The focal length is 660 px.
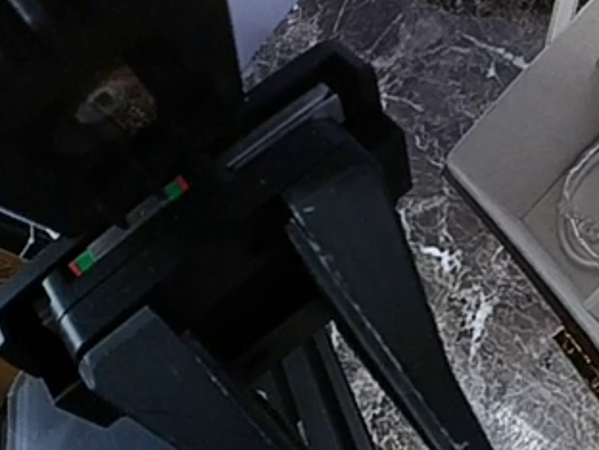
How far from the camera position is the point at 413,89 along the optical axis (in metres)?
0.42

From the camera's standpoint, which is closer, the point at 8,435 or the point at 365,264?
the point at 365,264

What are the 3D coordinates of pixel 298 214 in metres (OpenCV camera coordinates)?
(0.000, -0.002, 0.125)

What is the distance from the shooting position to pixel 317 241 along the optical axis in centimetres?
12.3

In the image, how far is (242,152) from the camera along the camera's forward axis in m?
0.14

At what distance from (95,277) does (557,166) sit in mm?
227

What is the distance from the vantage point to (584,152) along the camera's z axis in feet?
0.94

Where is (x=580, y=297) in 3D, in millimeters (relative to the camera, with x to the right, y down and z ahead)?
(117, 28, 256)

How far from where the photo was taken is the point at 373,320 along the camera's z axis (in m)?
0.12

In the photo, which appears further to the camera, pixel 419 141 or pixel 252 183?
pixel 419 141

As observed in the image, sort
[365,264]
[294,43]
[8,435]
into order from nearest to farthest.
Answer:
[365,264] → [294,43] → [8,435]

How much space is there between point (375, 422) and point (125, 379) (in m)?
0.23

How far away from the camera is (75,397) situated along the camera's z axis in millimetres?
148

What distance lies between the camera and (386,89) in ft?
1.45

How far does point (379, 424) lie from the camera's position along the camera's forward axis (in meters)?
0.32

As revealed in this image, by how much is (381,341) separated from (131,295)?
0.05 m

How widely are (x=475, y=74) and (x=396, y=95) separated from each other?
6.5 centimetres

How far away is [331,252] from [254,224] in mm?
18

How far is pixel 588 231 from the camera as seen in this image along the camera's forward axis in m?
0.27

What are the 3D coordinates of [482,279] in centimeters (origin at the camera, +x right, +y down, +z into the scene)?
(8.8, 2.6, 30.9)

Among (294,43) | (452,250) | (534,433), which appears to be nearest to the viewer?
(534,433)

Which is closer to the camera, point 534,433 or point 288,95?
point 288,95
